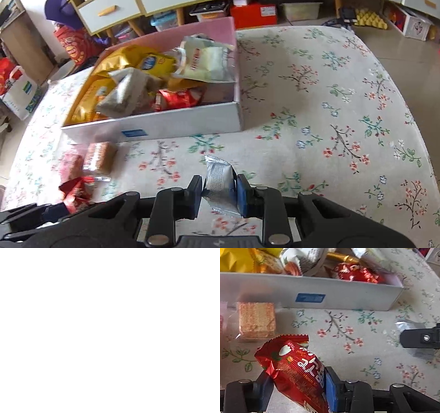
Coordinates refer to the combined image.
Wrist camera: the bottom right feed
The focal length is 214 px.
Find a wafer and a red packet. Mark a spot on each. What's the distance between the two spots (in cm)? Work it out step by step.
Wafer: pixel (257, 320), depth ≈ 20.0 cm
Red packet: pixel (297, 375), depth ≈ 12.8 cm
Difference in the image plane ≈ 5.1 cm
Depth difference = 20.0 - 12.8 = 7.2 cm
Total distance = √(difference in the image plane² + depth difference²) = √(5.1² + 7.2²) = 8.8 cm
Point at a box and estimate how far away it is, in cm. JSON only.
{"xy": [294, 295], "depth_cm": 22.7}
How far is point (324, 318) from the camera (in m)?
0.245
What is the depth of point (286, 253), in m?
0.224
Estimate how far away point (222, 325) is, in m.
0.188
